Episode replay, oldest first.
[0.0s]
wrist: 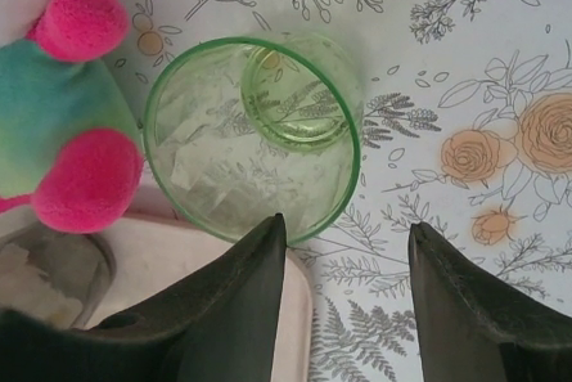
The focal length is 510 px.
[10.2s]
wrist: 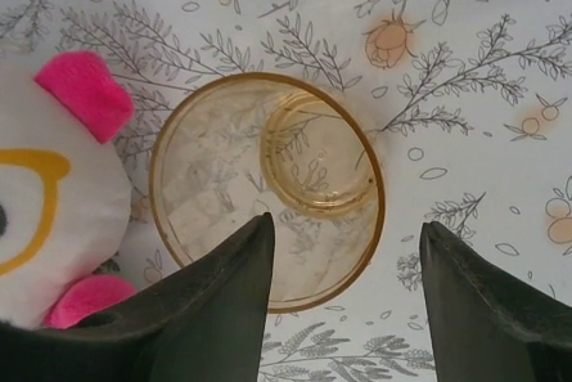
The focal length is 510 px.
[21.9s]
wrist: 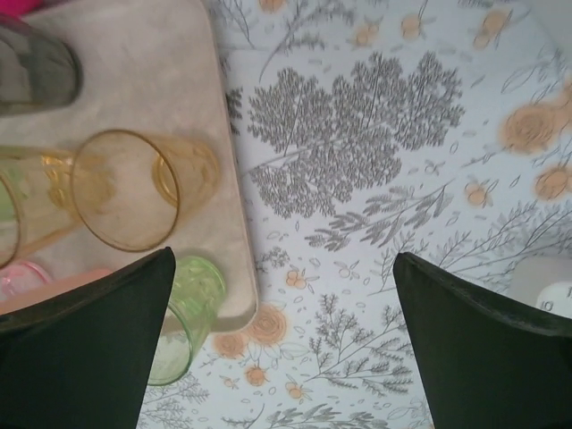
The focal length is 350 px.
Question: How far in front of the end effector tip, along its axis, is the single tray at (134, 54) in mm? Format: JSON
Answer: {"result_mm": 177}

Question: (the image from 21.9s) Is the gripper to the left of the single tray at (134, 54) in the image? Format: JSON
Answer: {"result": false}

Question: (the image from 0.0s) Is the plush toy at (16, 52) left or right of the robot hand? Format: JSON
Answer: {"result": "left"}

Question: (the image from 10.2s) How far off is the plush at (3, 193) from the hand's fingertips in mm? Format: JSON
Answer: {"result_mm": 128}

